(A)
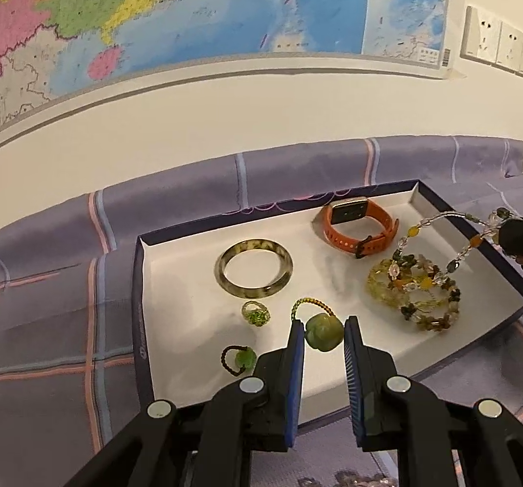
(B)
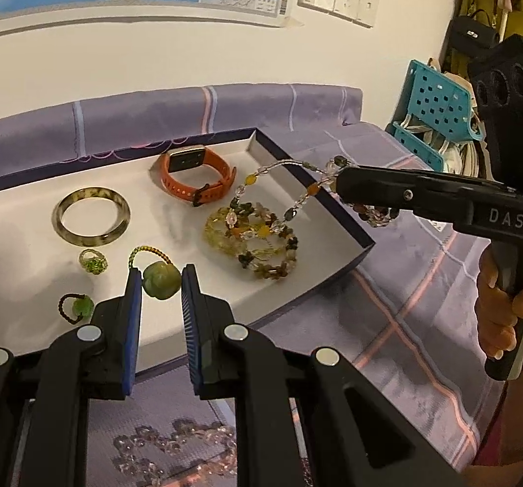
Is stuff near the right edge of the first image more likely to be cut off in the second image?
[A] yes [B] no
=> B
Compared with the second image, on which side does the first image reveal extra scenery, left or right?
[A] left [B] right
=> A
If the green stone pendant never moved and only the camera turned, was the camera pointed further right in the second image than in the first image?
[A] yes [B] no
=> A
